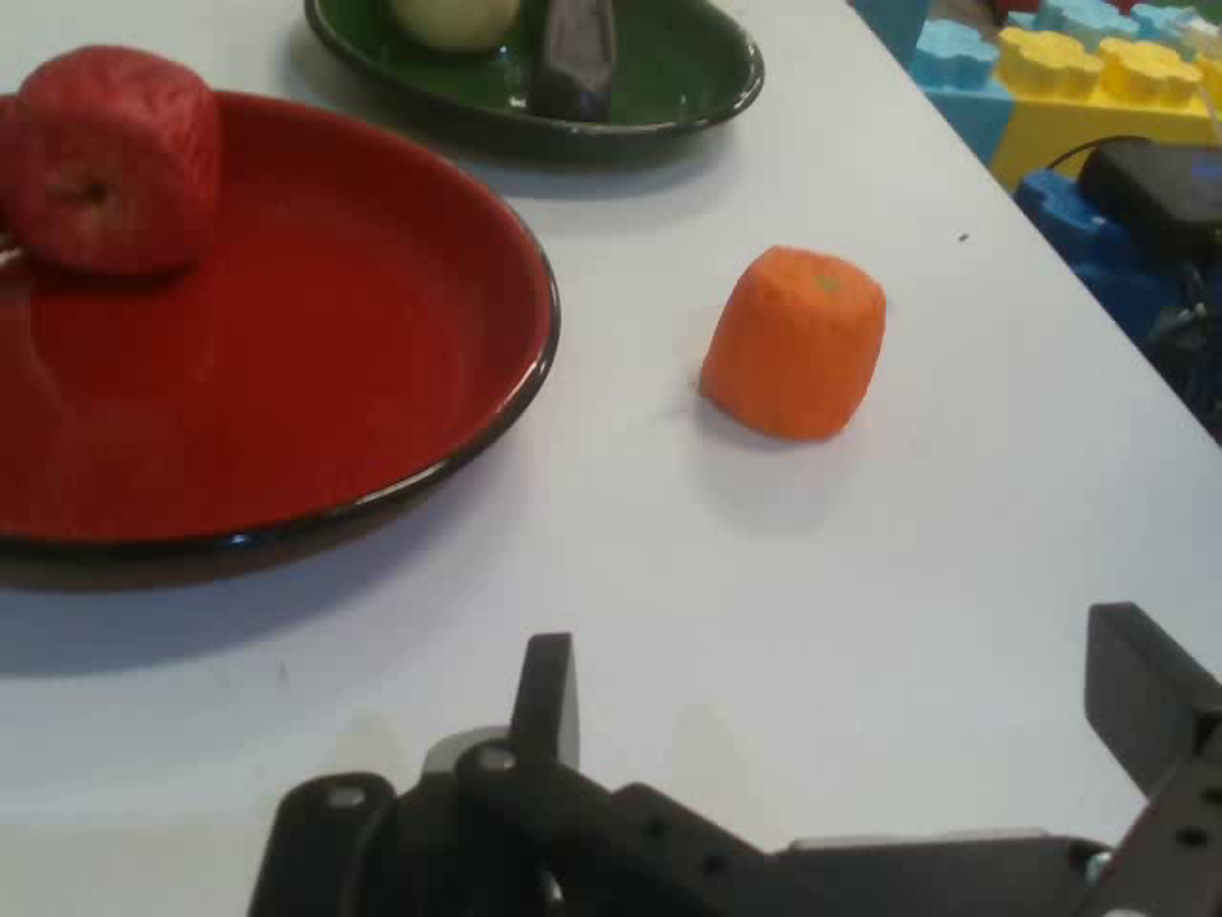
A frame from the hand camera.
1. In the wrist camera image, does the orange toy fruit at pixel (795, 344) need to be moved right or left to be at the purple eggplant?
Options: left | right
left
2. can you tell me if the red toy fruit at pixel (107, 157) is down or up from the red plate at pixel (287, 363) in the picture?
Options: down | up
up
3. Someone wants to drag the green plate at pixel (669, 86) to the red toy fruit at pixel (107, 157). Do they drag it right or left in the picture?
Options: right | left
left
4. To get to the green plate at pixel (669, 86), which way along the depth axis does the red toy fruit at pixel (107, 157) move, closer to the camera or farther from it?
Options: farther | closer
farther
